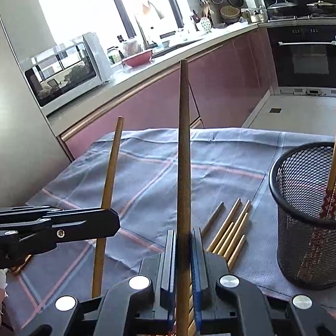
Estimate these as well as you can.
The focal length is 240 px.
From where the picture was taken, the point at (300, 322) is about 51 mm away.
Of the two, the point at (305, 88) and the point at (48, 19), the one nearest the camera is the point at (48, 19).
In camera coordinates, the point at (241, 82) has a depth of 1686 mm.
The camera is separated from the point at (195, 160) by 381 mm.
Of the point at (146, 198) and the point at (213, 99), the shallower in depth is the point at (146, 198).
